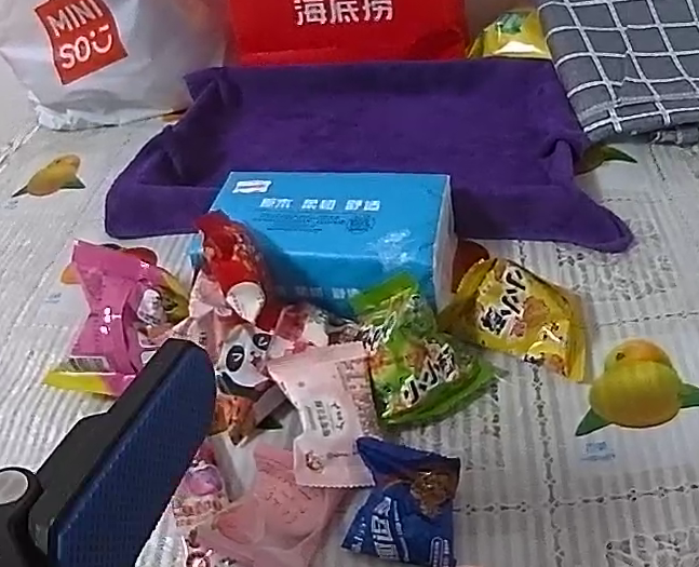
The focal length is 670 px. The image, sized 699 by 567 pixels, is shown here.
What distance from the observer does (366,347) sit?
36.5cm

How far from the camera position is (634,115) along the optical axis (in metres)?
0.488

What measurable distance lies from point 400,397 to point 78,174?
0.421 meters

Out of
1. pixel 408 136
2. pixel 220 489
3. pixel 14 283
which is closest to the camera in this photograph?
pixel 220 489

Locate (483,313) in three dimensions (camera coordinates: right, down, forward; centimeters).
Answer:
(7.4, 1.7, 36.6)

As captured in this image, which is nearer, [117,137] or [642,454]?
[642,454]

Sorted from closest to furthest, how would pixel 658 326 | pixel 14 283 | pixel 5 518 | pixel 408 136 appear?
pixel 5 518, pixel 658 326, pixel 14 283, pixel 408 136

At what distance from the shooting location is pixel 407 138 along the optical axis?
55.7cm

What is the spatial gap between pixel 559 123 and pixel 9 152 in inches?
22.73

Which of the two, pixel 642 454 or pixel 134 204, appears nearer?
pixel 642 454

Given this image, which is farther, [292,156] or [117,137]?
[117,137]

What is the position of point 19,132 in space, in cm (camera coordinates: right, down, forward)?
(-39.2, -15.3, 69.6)

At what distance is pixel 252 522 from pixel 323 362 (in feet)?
0.315

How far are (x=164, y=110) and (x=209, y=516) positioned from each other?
1.541ft

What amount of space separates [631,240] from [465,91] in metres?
0.243

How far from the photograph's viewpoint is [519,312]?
13.91 inches

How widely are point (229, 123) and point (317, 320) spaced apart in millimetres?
307

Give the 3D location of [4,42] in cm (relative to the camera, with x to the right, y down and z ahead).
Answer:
(-38.8, -23.3, 62.2)

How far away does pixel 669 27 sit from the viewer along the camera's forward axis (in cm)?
54.7

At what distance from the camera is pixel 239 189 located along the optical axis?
1.454 ft

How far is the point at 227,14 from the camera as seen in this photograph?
2.155 feet

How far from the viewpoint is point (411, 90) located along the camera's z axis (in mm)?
605

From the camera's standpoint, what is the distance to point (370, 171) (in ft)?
1.754
